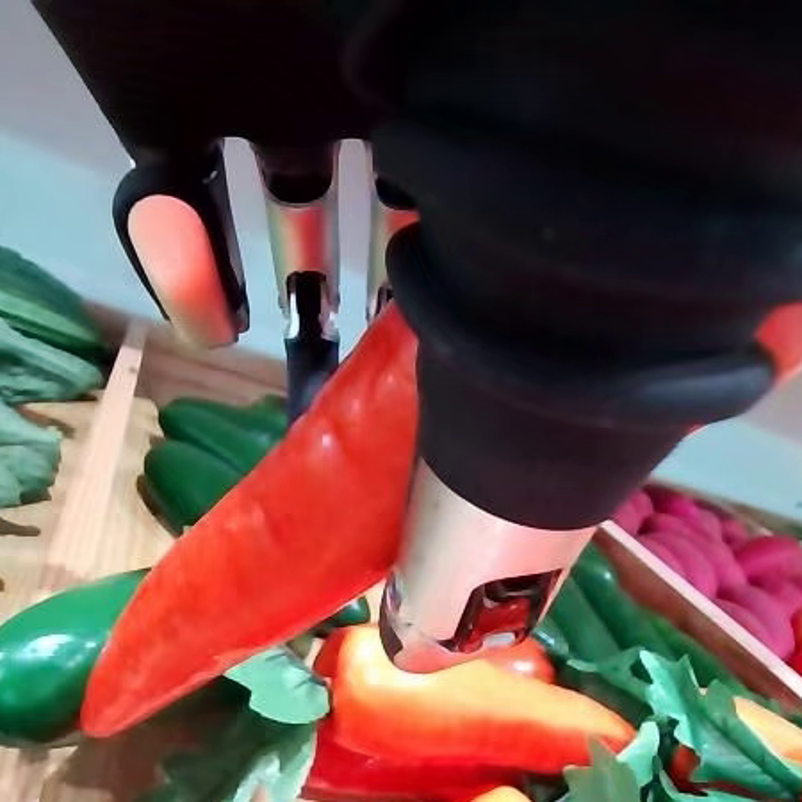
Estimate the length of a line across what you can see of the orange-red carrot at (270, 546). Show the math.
Physical size ≈ 3.6 cm
Edges: (219, 501), (338, 608)
Apparent size = √((338 − 219)² + (608 − 501)²) = 160 px
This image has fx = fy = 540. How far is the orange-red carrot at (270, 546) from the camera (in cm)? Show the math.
Depth = focal length × physical size ÷ apparent size = 540 × 3.6 ÷ 160 = 12.2 cm
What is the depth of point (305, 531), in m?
0.107
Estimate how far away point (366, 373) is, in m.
0.093
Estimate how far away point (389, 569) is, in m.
0.106
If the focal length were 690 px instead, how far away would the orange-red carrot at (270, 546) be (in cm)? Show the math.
Depth = focal length × physical size ÷ apparent size = 690 × 3.6 ÷ 160 = 15.5 cm
